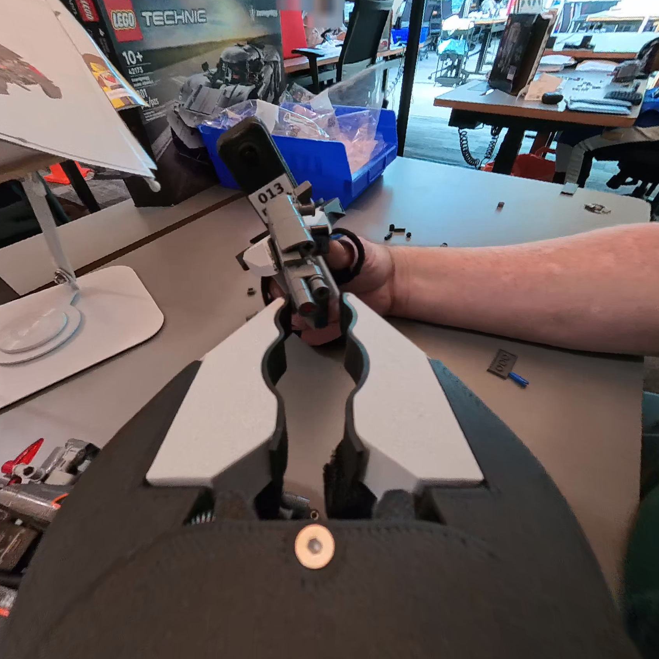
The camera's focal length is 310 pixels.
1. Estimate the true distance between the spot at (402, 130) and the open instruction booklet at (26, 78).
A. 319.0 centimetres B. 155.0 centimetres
B.
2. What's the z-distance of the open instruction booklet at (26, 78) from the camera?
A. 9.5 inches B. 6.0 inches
A.
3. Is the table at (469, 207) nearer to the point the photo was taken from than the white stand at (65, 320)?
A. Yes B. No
B.
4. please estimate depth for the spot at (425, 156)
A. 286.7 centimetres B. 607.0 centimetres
A.
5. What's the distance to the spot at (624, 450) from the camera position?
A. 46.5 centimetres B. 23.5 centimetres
B.
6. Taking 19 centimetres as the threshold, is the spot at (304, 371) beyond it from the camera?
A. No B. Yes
B.
